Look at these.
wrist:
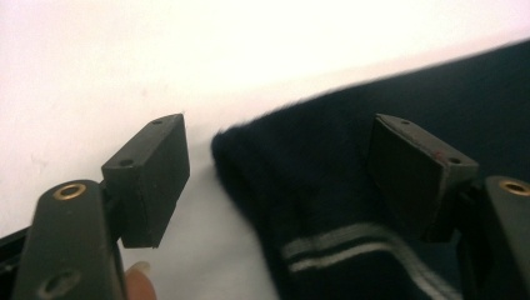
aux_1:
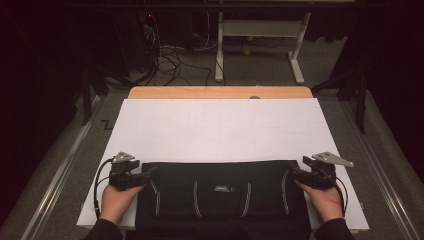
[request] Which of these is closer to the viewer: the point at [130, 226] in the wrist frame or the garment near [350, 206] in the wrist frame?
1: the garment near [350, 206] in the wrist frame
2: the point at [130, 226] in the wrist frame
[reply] 2
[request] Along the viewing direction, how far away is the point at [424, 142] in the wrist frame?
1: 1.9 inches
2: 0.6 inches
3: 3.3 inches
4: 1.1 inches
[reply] 3
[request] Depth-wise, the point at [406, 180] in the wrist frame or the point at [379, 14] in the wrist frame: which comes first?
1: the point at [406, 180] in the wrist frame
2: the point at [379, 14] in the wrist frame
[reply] 1
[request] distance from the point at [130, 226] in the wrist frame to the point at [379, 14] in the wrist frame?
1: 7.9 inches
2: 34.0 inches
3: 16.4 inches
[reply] 1
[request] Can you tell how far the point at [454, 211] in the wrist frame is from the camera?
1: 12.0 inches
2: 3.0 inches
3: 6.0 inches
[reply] 2
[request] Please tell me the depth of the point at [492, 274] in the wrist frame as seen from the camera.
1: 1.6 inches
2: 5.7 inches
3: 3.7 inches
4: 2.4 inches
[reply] 4
